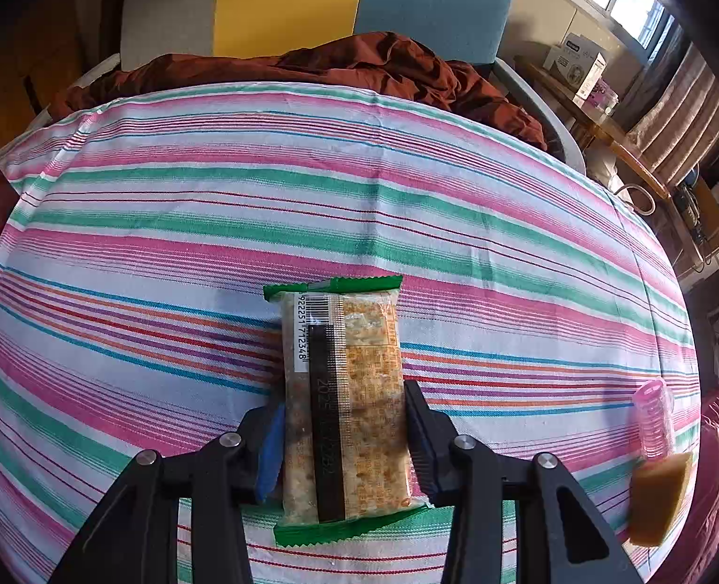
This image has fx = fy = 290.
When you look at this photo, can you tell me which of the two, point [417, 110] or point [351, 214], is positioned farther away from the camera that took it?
point [417, 110]
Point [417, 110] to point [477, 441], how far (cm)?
27.8 centimeters
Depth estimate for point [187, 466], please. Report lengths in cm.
6.0 centimeters
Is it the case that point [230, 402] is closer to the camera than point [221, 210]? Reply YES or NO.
YES
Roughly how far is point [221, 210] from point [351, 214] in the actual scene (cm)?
7.6 centimeters
